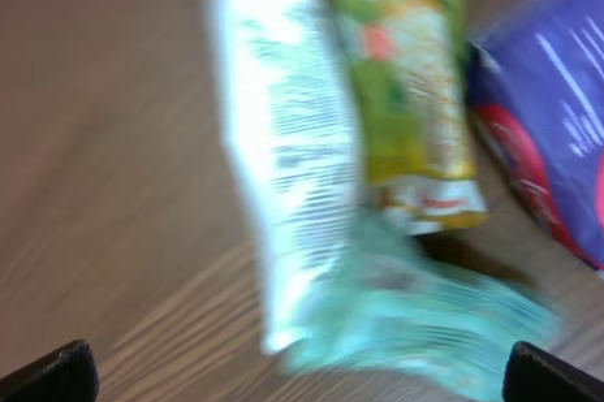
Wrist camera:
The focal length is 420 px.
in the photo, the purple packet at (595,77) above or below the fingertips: above
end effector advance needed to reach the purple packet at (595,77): 4.1 in
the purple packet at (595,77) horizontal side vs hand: right
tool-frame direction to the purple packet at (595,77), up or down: up
